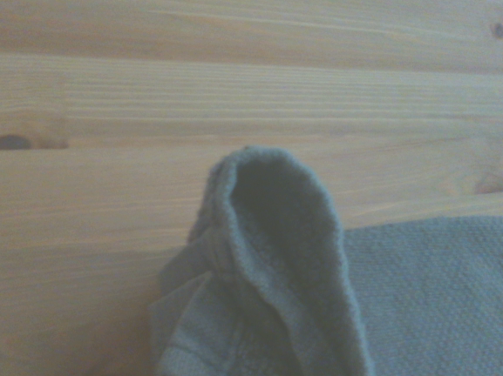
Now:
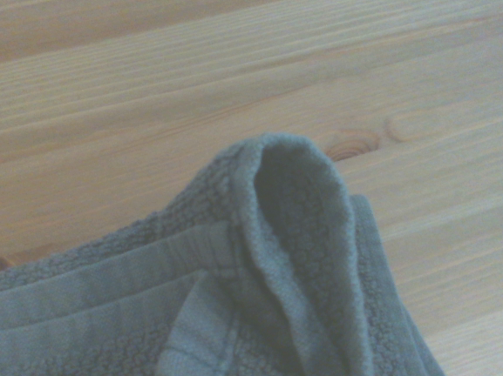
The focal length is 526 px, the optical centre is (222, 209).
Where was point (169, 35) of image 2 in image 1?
[374, 72]
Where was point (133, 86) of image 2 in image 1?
[355, 105]
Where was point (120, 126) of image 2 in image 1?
[349, 133]
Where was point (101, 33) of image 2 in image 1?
[330, 59]
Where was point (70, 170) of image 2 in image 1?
[321, 158]
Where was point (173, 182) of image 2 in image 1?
[387, 182]
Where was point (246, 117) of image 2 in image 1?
[426, 145]
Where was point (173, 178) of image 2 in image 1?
[386, 179]
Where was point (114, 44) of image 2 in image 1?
[340, 70]
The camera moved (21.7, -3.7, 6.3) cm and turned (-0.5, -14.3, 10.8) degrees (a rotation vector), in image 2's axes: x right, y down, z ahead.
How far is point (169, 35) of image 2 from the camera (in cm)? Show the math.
Same point in image 1: (374, 72)
Lens distortion: small
Corrected for the turn = (374, 72) rotated by (0.5, 14.3, -10.8) degrees = (497, 10)
Shift in x = 497 - 169 = 328 px
Pixels from centre = 497 - 222 = 275 px
Depth = (focal length * move right - pixels from centre * move ahead) / shift = (526 * 21.7 - 275 * 6.3) / 328 = (11414.2 - 1732.5) / 328 = 9681.7 / 328 = 29.5 cm
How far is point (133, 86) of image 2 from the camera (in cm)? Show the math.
Same point in image 1: (355, 105)
Lens distortion: small
Corrected for the turn = (355, 105) rotated by (0.5, 14.3, -10.8) degrees = (481, 51)
Shift in x = 481 - 133 = 348 px
Pixels from centre = 481 - 222 = 259 px
Depth = (focal length * move right - pixels from centre * move ahead) / shift = (526 * 21.7 - 259 * 6.3) / 348 = (11414.2 - 1631.7) / 348 = 9782.5 / 348 = 28.1 cm
